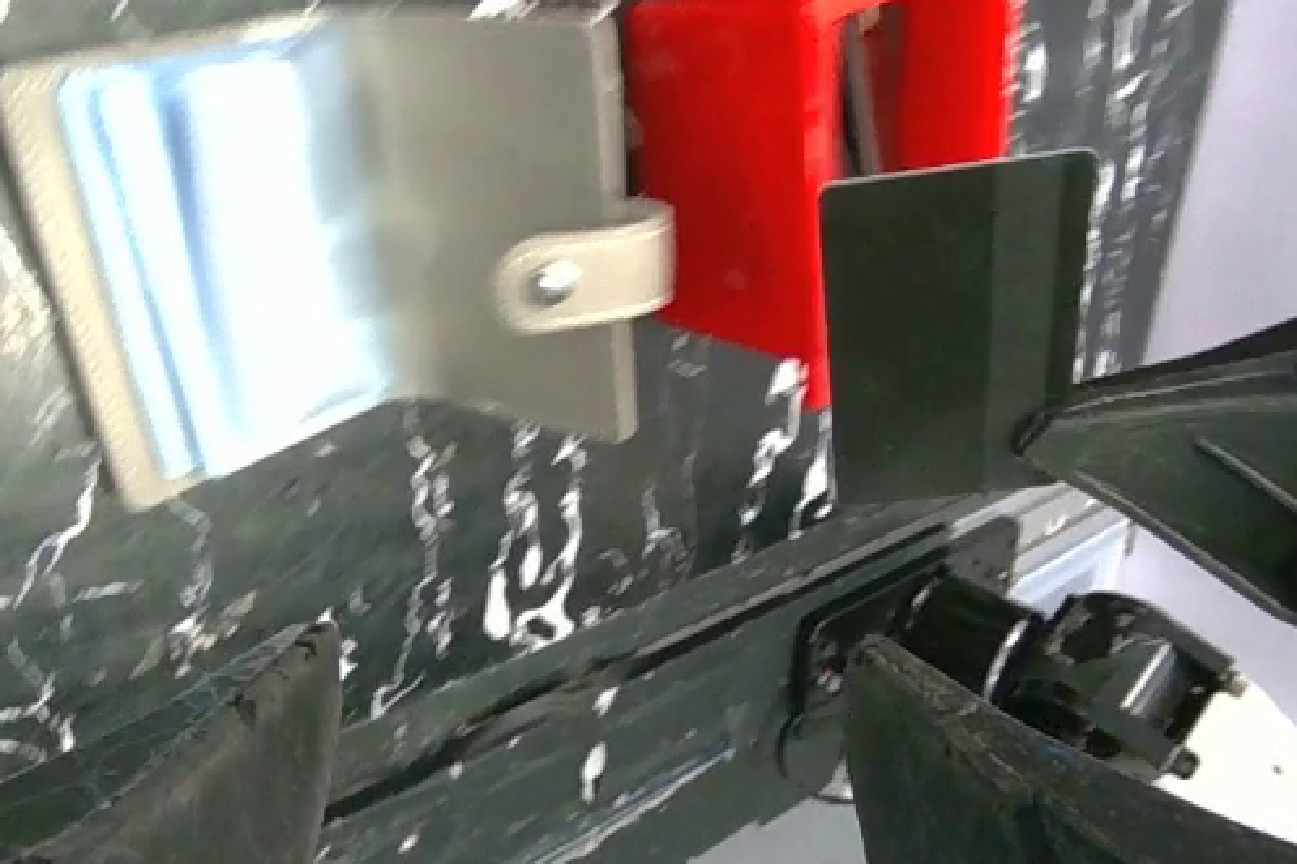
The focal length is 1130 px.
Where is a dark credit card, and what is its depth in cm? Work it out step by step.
Pixel: (956, 314)
Opposite edges: (830, 334), (1078, 323)
Size in pixels = √((1078 - 830)² + (334 - 323)²) = 248 px
Real size ≈ 5.1 cm
Depth = focal length × real size / size in pixels = 1130 × 5.1 / 248 = 23.2 cm
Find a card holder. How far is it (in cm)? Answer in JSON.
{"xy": [304, 249], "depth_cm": 27.4}
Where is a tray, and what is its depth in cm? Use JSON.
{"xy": [745, 118], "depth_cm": 31.8}
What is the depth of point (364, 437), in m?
0.326
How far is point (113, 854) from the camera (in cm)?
8.1
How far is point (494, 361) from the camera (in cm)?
29.7
